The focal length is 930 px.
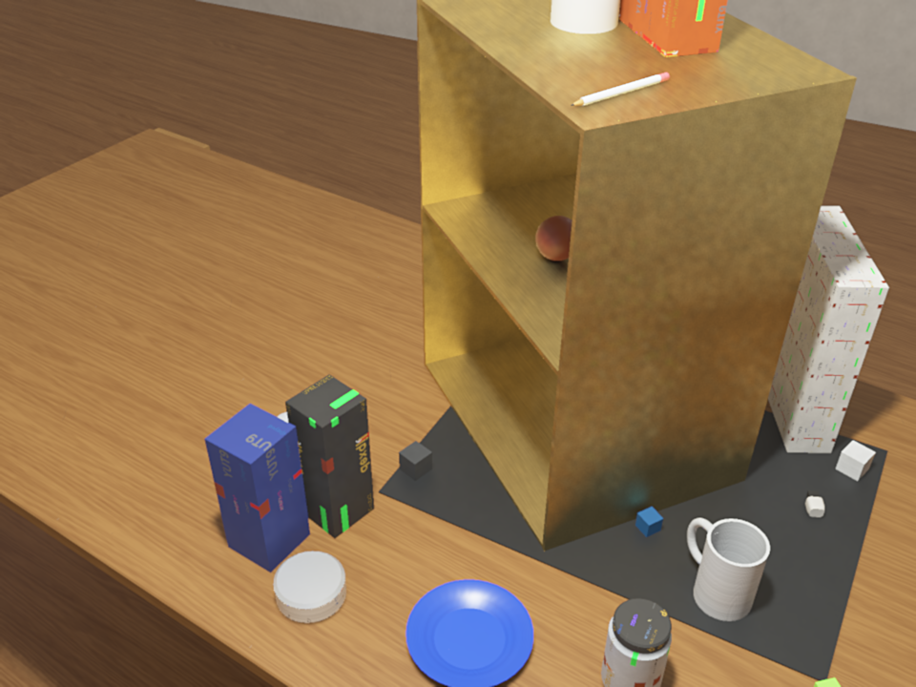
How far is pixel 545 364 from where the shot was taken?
148.0 centimetres

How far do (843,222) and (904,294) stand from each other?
1725 mm

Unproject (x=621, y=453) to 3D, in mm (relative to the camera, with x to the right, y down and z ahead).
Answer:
(199, 134, 1137)

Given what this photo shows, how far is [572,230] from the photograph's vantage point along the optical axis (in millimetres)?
903

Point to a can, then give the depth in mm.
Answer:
(310, 587), 1104 mm

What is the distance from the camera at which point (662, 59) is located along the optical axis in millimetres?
973

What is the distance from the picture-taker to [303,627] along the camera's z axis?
110.1 cm

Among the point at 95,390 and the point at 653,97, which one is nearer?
the point at 653,97

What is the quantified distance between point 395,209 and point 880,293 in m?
2.19

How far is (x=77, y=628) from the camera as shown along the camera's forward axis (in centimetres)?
186.0

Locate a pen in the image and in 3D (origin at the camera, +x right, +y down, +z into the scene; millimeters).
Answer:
(621, 90), at (157, -243, 896)

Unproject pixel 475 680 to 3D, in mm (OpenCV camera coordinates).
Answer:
(20, 373, 1032)

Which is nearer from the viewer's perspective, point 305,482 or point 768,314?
point 768,314

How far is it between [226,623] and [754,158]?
0.79m

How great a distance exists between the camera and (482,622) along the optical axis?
1103 mm

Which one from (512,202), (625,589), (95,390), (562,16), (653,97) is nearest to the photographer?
(653,97)

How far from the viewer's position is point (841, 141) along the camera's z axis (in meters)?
3.62

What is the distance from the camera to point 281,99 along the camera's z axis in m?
3.91

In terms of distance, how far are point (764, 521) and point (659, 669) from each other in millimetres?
326
